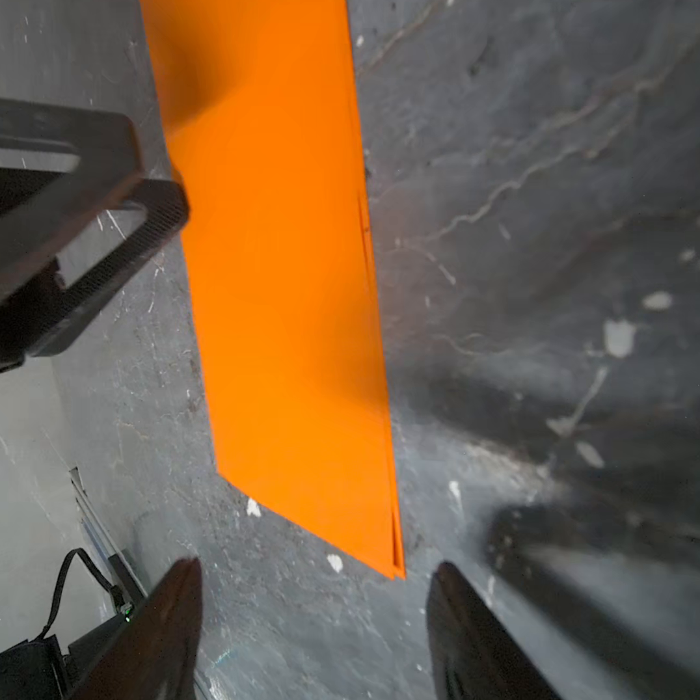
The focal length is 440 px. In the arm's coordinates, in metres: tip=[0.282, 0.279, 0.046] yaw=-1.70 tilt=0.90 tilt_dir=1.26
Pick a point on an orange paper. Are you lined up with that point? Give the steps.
Orange paper: at (244, 6)
Where the gripper would land if lowered straight down: (407, 510)
Error right in the image: about -0.061 m
Error up in the image: about 0.118 m
Image right, in the arm's axes = (cos(yaw), sin(yaw)) = (cos(-1.70), sin(-1.70)) = (-0.129, -0.992)
Image up, in the arm's axes = (-sin(yaw), cos(yaw)) = (0.992, -0.129)
Move = error right * image right + error up * image up = -0.061 * (-0.129, -0.992) + 0.118 * (0.992, -0.129) = (0.125, 0.045) m
Target = tip + move = (0.282, 0.279) + (0.125, 0.045) = (0.407, 0.324) m
Distance to move = sqrt(0.125^2 + 0.045^2) = 0.133 m
Lined up (within 0.02 m)? 0.133 >= 0.02, so no
